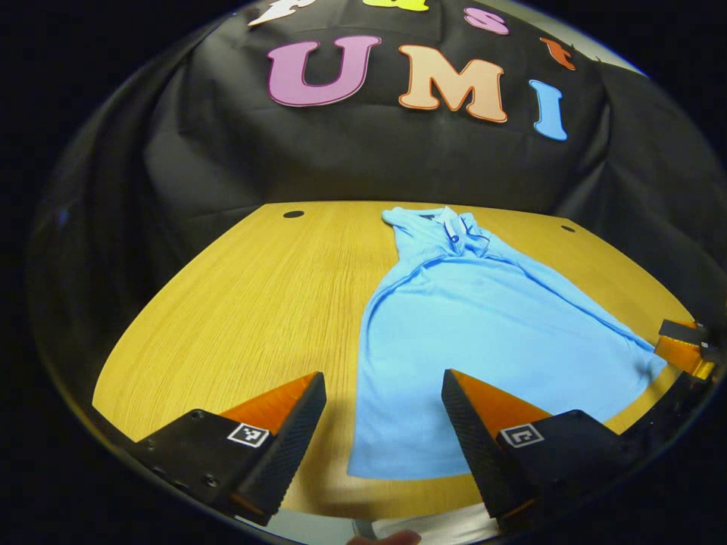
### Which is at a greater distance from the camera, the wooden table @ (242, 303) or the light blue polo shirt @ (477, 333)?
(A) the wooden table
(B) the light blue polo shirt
(A)

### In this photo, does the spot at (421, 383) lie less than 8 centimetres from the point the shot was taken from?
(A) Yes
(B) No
(B)

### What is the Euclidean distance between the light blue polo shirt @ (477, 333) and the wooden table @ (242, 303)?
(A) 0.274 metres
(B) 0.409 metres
(A)

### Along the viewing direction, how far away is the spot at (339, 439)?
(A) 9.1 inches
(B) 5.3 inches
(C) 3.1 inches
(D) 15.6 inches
(B)

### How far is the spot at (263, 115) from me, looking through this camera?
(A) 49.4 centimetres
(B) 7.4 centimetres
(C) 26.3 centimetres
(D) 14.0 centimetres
(A)

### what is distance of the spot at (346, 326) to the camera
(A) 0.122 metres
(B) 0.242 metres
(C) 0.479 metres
(B)

